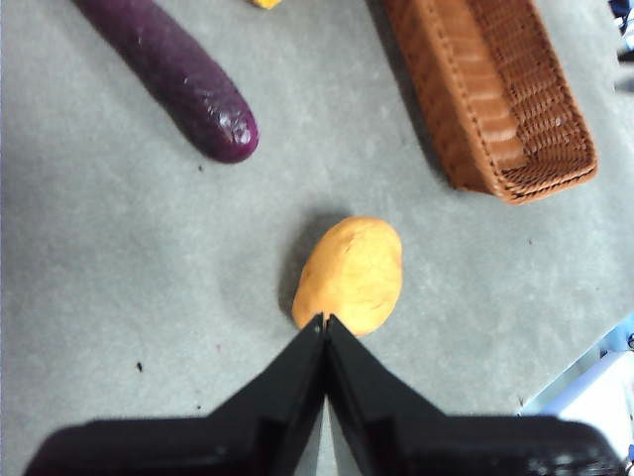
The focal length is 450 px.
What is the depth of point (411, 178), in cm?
38.9
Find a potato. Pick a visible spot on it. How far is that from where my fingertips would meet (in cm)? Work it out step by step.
Where the fingertips would meet: pixel (324, 329), depth ~ 13.3 cm
Potato: pixel (352, 273), depth ~ 26.0 cm
Forward = object depth - fingertip depth = 26.0 - 13.3 = 12.7 cm
Right of the fingertips ~ 1.6 cm
Down from the fingertips ~ -0.7 cm
Total distance = sqrt(forward**2 + right**2 + down**2) = sqrt(12.7**2 + 1.6**2 + (-0.7)**2) = 12.8 cm
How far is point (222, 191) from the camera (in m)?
0.287
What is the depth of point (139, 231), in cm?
25.2
